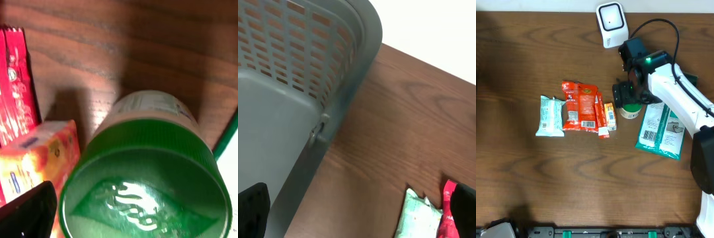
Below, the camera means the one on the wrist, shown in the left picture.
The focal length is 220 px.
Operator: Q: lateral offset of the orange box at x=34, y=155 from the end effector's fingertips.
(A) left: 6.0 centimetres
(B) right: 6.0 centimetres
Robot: A
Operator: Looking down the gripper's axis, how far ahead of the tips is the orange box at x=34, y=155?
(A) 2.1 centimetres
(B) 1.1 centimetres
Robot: A
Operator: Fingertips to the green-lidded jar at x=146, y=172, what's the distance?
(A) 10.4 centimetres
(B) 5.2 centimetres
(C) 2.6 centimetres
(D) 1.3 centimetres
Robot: C
